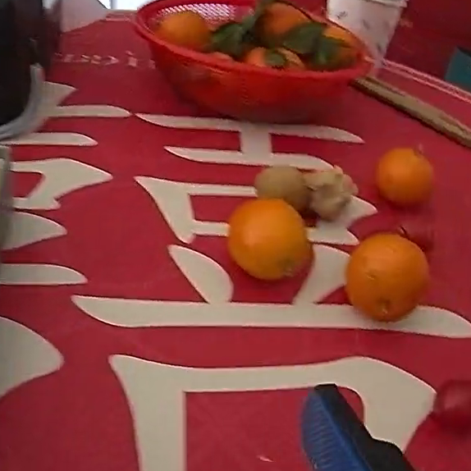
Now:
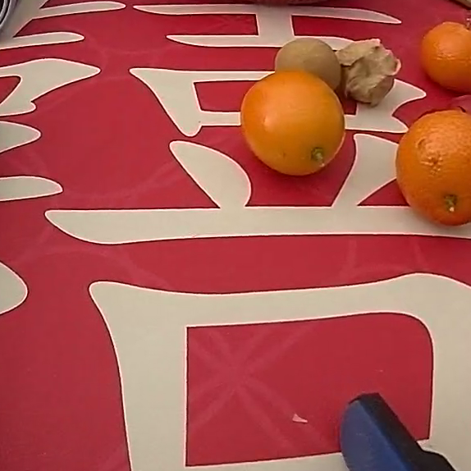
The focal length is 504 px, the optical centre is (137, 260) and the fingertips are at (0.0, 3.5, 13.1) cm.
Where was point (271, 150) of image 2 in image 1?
[249, 260]
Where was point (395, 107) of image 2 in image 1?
[349, 221]
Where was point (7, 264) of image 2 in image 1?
[44, 336]
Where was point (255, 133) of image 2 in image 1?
[237, 247]
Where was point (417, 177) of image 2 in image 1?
[359, 286]
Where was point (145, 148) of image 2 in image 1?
[150, 249]
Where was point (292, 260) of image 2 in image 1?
[263, 344]
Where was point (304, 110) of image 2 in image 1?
[278, 234]
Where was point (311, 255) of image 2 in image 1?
[277, 341]
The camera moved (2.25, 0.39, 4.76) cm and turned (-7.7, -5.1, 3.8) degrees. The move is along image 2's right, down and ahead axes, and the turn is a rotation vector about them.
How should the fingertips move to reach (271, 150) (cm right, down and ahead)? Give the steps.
Same point in image 1: (249, 260)
Lens distortion: too large to triangulate
Estimated depth ≈ 15.2 cm
Right of the camera ≈ 4.2 cm
Down from the camera ≈ -3.5 cm
From the fingertips = (right, down, depth) - fingertips = (4.2, -3.5, 15.2) - (0.0, 3.5, 13.1) = (4.2, -7.0, 2.1) cm
Is that point where the fingertips would close? no
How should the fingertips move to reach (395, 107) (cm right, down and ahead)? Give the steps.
Same point in image 1: (349, 221)
Lens distortion: too large to triangulate
Estimated depth ≈ 19.1 cm
Right of the camera ≈ 11.2 cm
Down from the camera ≈ -6.7 cm
From the fingertips = (right, down, depth) - fingertips = (11.2, -6.7, 19.1) - (0.0, 3.5, 13.1) = (11.2, -10.2, 6.0) cm
Is that point where the fingertips would close? no
